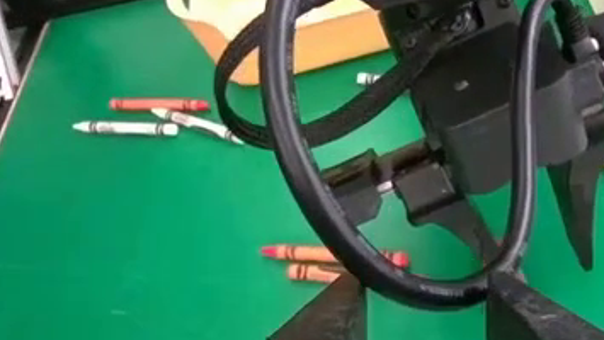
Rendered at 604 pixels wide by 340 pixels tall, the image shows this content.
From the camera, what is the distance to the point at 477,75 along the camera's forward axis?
7.43 inches

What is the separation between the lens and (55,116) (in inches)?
19.63

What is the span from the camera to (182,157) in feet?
1.39

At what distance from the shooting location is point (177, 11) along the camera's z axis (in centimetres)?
40.2

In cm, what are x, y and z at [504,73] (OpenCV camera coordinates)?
(6.9, -3.3, 18.3)

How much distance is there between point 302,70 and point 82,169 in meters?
0.18

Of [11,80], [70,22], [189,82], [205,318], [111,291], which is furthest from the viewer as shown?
[70,22]

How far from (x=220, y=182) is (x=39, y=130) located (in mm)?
188

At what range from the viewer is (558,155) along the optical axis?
0.574 feet

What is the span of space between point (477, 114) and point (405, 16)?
6.1cm

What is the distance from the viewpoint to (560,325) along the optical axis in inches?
2.95

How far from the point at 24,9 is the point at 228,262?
390 millimetres

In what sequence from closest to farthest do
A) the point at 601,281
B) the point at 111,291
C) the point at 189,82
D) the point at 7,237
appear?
the point at 601,281 < the point at 111,291 < the point at 7,237 < the point at 189,82

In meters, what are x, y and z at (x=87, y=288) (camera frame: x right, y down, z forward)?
(-0.135, 0.076, 0.372)

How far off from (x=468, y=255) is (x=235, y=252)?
0.476ft

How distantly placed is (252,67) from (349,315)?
14.16 inches

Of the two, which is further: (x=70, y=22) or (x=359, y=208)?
(x=70, y=22)

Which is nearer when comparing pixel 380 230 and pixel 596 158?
pixel 596 158

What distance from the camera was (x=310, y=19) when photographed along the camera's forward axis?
1.307ft

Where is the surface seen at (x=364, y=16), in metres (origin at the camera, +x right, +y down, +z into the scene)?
(0.046, -0.108, 0.395)

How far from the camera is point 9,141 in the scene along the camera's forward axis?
1.621 feet

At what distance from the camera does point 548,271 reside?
0.28 meters

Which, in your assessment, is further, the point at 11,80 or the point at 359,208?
the point at 11,80
